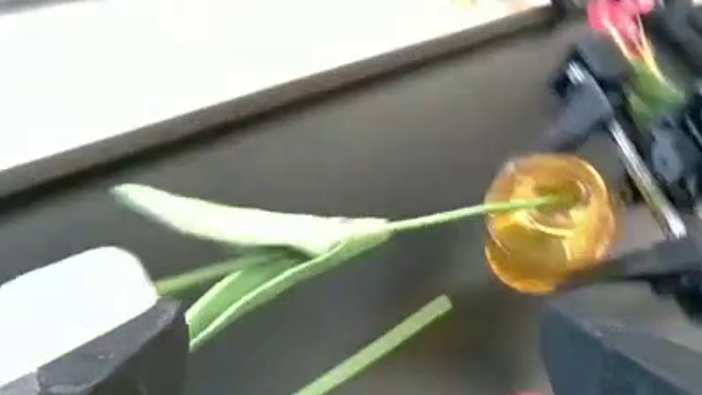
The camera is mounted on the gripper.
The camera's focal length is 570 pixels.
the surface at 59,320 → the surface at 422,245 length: 258 millimetres
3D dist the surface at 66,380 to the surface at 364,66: 463 millimetres
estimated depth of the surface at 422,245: 441 millimetres
